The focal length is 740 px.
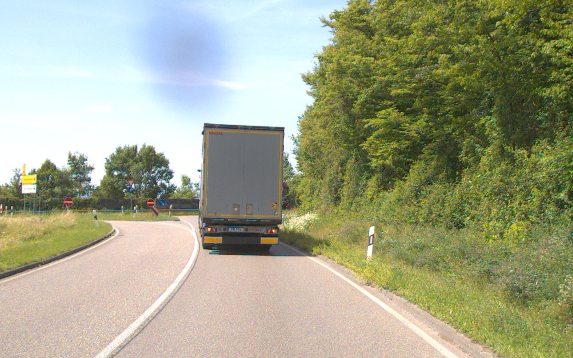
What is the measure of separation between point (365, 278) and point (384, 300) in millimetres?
2667

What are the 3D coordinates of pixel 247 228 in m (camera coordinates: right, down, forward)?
(-1.39, 1.68, 26.65)

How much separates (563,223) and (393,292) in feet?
12.7

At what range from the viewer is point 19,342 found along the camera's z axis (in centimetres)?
859

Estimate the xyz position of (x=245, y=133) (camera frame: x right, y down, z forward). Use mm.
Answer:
(-1269, -1343, 23200)

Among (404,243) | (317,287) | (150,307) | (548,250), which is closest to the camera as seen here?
(150,307)

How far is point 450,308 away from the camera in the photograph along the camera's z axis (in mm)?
10279

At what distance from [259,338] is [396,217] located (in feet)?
67.4

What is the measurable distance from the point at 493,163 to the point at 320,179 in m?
32.7

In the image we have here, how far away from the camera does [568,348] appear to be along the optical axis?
269 inches

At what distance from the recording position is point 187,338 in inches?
339

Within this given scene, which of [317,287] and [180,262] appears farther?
[180,262]

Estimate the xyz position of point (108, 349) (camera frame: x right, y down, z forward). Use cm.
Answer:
(-191, 175, 798)

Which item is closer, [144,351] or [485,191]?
[144,351]

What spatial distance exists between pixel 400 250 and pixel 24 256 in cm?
979

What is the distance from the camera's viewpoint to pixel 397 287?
44.0 ft

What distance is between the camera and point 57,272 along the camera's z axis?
57.8 ft

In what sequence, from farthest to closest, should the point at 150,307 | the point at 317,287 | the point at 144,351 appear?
the point at 317,287 → the point at 150,307 → the point at 144,351

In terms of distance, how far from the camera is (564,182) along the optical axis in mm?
14378

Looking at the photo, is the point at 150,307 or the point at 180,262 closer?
the point at 150,307

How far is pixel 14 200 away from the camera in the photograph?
80473 mm

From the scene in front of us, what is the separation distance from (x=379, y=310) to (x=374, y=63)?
24.1m

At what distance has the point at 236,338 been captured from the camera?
28.3 ft
